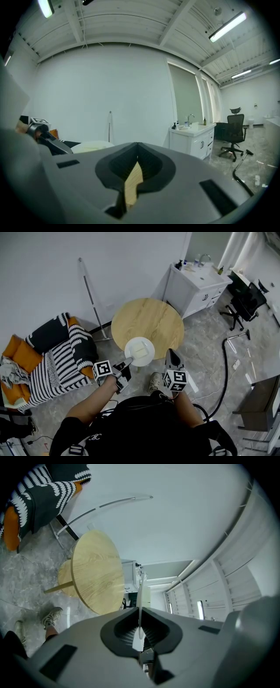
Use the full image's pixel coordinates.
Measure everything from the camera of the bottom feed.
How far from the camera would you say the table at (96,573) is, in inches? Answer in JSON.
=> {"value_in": 11.6}
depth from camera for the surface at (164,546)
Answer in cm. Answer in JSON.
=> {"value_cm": 101.1}
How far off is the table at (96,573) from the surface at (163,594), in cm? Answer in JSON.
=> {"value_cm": 523.9}
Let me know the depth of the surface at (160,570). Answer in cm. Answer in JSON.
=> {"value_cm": 210.2}
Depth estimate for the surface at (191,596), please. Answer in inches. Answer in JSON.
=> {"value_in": 89.7}
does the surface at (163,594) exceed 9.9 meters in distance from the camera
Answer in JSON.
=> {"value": false}
